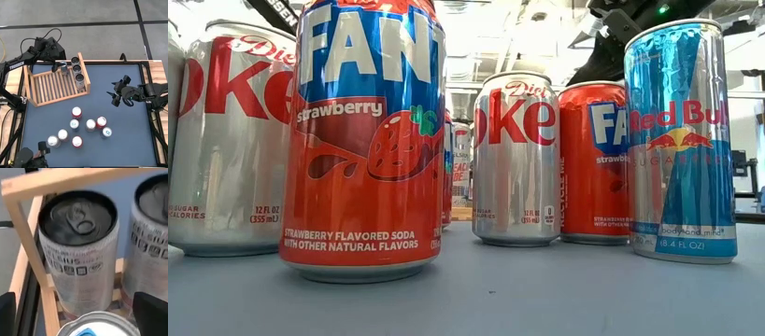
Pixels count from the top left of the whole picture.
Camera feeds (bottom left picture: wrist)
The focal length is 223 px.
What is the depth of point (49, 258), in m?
0.165
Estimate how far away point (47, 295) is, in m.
0.258
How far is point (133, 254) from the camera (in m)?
0.177
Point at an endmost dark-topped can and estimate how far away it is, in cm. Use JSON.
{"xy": [77, 247], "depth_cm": 14.2}
